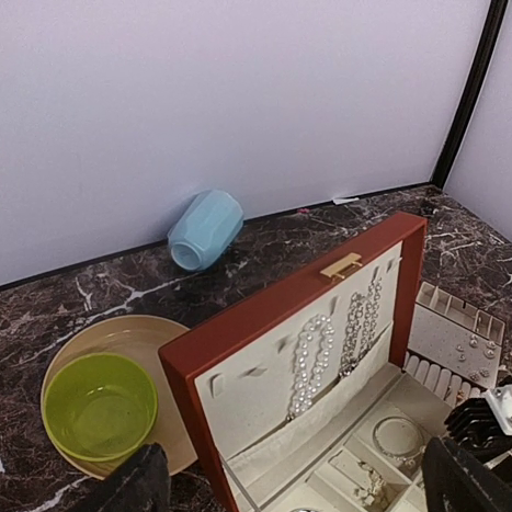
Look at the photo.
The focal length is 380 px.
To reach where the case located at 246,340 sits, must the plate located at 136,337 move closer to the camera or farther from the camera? Closer
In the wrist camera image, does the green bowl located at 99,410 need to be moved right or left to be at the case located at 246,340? Right
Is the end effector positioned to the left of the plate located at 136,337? No
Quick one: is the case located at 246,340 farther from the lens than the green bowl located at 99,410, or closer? Closer
